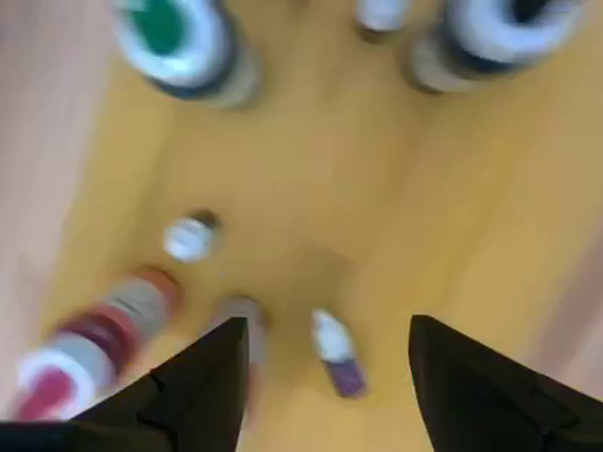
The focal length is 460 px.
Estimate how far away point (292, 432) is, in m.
0.27
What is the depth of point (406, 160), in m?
0.22
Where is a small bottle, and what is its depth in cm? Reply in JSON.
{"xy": [71, 370], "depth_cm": 16.4}
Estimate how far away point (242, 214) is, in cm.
23.4
